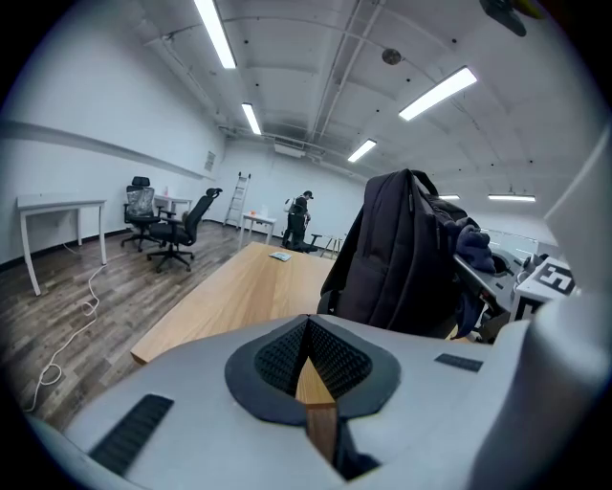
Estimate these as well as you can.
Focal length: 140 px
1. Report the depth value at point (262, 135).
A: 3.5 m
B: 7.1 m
A
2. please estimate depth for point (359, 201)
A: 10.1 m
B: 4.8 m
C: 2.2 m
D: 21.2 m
B
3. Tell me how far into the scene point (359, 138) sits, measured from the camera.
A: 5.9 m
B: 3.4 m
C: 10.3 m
B
